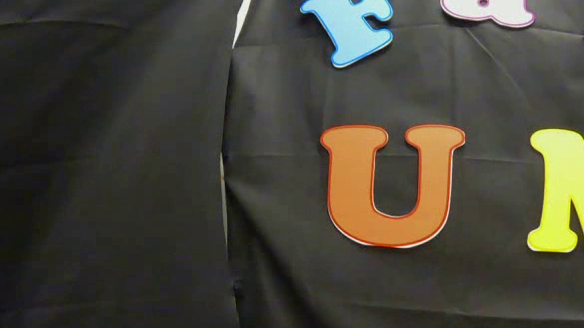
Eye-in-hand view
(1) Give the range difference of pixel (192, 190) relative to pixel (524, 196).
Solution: 9.7 inches.
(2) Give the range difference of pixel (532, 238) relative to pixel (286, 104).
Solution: -11.9 inches.
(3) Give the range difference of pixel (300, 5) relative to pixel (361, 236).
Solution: 7.0 inches.
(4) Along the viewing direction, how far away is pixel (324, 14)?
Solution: 30.4 inches.
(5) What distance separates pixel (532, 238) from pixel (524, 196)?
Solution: 3.9 inches.
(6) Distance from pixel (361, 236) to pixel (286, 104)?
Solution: 15.8 inches.
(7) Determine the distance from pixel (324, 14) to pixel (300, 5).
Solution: 4.0 inches.
